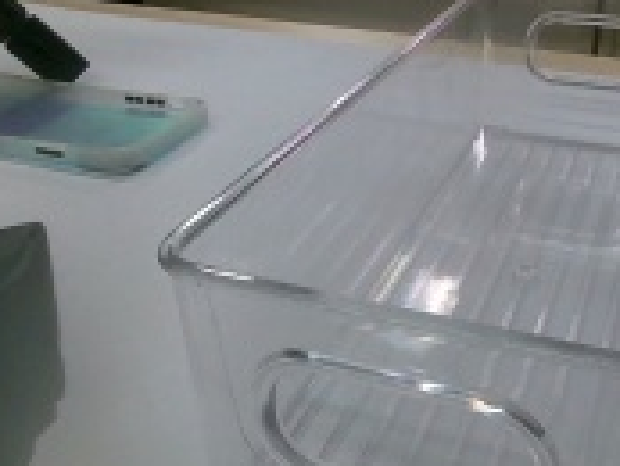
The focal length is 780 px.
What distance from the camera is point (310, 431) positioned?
196mm

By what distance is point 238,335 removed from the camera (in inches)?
5.91

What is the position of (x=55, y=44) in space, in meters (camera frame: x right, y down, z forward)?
(-0.138, -0.104, 0.433)

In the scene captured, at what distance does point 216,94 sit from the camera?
430 mm

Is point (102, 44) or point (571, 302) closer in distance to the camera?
point (571, 302)

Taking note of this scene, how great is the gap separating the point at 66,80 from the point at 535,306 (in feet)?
0.997

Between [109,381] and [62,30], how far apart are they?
388 millimetres

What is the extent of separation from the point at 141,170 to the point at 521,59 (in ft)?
0.584

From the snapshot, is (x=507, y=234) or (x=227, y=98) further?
(x=227, y=98)

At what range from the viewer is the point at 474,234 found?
11.42 inches

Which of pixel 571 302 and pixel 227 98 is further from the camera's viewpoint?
pixel 227 98

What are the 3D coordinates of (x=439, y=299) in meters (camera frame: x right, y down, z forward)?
(0.043, 0.022, 0.257)

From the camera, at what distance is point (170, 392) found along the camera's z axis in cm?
22.5

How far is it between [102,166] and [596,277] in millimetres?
215

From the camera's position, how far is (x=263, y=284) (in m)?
0.142

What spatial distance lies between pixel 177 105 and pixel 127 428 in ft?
0.703

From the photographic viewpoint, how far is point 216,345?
0.154 meters

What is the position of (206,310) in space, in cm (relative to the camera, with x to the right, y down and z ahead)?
(-1.9, 1.4, 15.0)

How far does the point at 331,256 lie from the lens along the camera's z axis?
8.94 inches

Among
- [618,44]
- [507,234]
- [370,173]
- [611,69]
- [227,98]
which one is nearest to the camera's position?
[370,173]

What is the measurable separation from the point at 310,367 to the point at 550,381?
0.043 metres

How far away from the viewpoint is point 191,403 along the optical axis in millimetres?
221

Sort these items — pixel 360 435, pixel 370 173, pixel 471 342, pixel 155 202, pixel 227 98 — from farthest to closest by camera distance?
pixel 227 98 > pixel 155 202 > pixel 370 173 > pixel 360 435 > pixel 471 342
